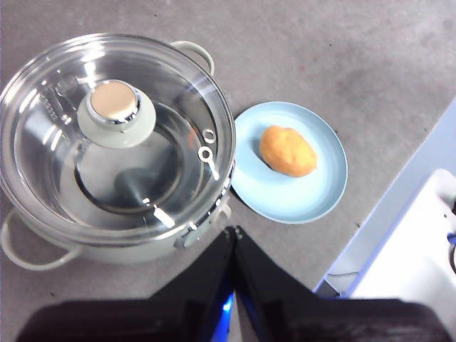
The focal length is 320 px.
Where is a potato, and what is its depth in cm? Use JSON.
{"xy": [286, 149], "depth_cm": 46.3}
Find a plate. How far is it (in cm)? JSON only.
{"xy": [320, 193], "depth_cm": 50.4}
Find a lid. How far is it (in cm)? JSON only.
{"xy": [172, 107], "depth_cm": 44.4}
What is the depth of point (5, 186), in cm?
30.2
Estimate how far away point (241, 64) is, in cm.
57.3
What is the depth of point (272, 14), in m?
0.630
